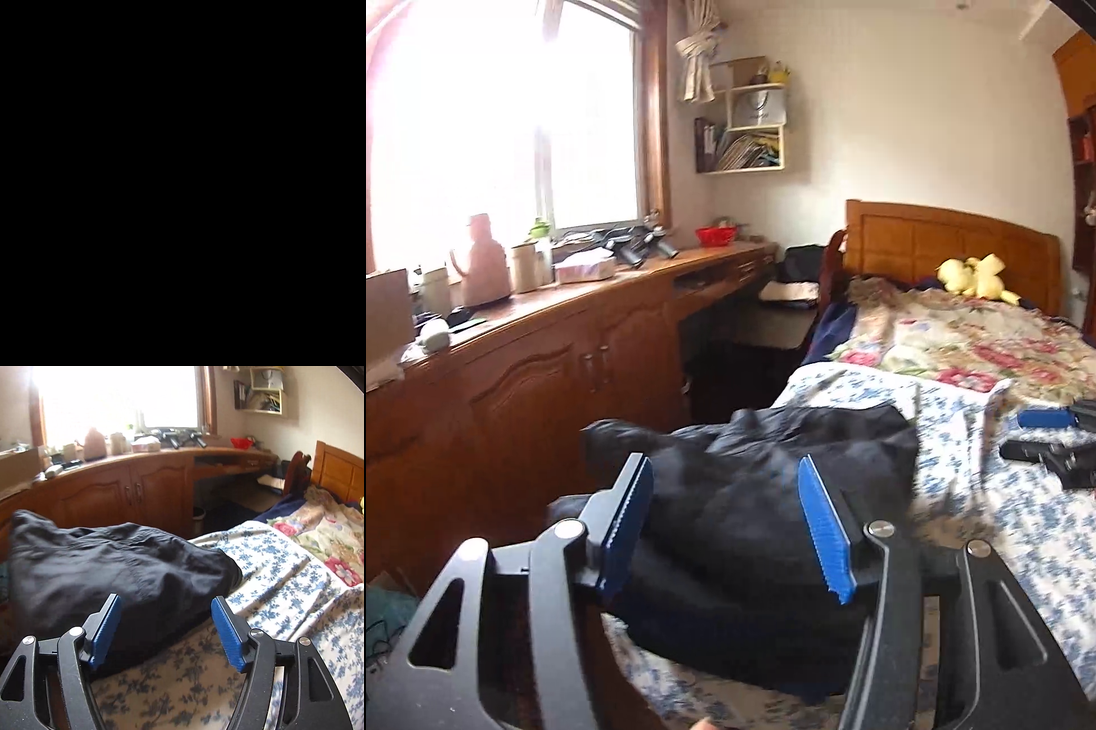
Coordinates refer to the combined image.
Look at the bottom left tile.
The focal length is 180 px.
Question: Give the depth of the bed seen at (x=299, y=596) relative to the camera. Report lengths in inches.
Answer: 14.3 inches

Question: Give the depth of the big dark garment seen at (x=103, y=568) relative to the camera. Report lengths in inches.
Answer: 8.5 inches

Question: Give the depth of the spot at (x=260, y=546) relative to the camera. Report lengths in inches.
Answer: 21.1 inches

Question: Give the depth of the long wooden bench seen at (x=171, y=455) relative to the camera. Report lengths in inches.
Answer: 31.5 inches

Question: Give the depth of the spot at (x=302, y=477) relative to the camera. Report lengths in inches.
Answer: 41.2 inches

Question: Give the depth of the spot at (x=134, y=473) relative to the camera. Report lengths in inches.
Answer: 28.7 inches

